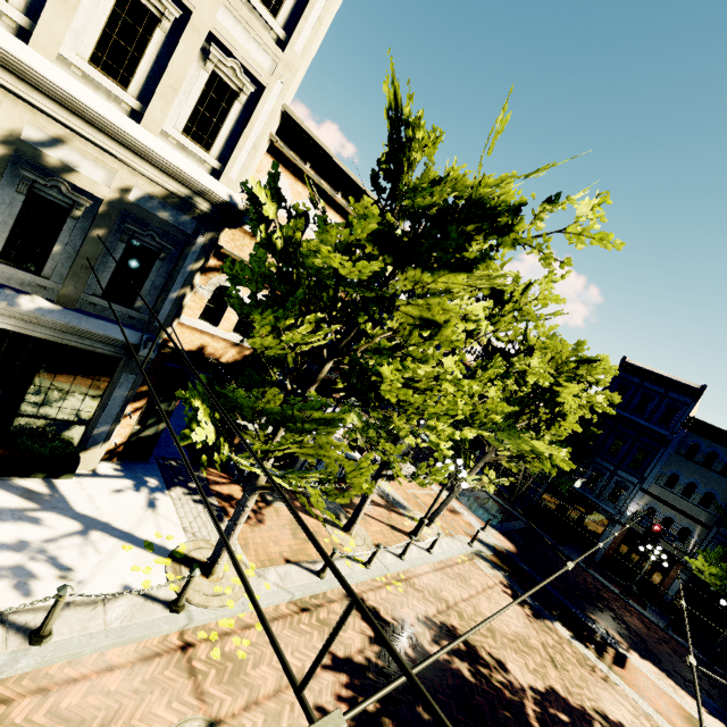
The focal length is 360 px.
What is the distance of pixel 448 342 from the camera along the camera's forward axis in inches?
256

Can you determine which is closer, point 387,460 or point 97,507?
point 97,507

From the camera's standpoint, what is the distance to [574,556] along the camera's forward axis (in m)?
24.3

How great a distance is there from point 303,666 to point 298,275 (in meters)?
7.61

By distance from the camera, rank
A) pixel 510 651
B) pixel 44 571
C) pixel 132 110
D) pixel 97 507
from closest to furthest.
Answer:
1. pixel 44 571
2. pixel 132 110
3. pixel 97 507
4. pixel 510 651

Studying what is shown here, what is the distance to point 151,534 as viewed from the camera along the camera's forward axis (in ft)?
26.5

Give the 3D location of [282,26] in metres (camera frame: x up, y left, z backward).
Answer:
(7.10, 1.71, -7.66)

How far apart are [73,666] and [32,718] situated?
0.71 meters

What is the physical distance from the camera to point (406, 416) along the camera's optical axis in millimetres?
6461

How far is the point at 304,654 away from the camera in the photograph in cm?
751

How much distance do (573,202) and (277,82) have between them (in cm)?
673

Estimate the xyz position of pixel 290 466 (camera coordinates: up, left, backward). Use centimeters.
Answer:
(-399, 284, -1410)

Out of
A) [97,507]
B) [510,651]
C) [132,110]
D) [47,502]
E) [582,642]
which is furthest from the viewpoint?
[582,642]

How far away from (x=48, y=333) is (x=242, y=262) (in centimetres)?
454

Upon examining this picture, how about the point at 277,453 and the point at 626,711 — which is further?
the point at 626,711

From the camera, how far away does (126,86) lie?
6.59 metres

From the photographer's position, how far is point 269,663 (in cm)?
695

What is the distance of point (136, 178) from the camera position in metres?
7.07

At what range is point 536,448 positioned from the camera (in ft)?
44.0

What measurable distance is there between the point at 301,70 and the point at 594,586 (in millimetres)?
27794

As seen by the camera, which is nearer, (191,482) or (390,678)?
(390,678)

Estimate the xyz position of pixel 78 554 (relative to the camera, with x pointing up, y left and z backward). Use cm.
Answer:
(-358, 532, -680)

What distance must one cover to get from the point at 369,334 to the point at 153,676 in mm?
7237
